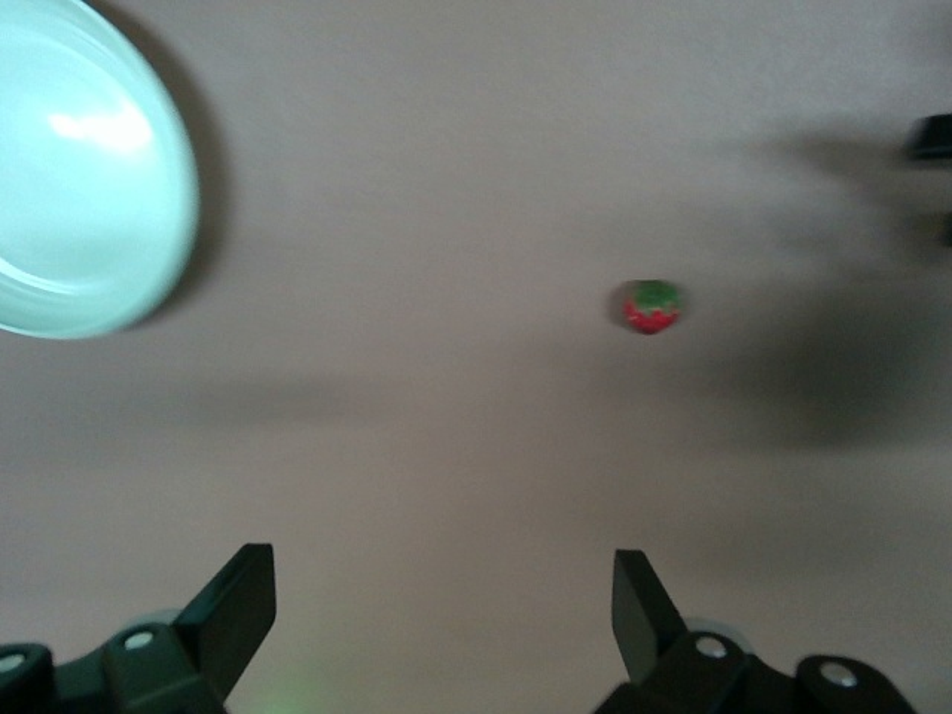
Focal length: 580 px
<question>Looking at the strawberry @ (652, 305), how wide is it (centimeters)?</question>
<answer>3.5 cm</answer>
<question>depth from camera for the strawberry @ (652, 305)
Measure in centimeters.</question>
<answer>35.0 cm</answer>
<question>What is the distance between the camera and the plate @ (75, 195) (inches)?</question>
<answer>13.3 in</answer>
